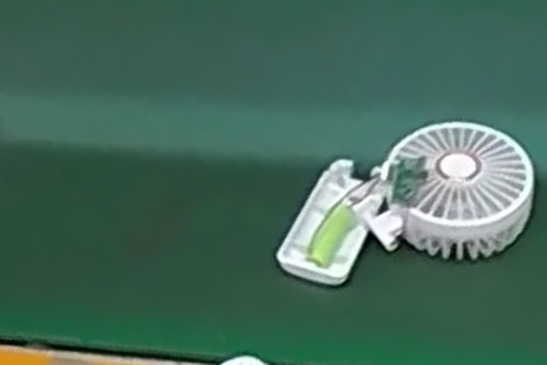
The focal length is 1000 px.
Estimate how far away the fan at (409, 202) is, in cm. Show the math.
Edge pixels: (275, 253), (533, 203)
Real size ≈ 16.3 cm
Size in pixels = √((533 − 275)² + (253 − 203)²) = 263 px
Depth = focal length × real size / size in pixels = 1000 × 16.3 / 263 = 62.0 cm
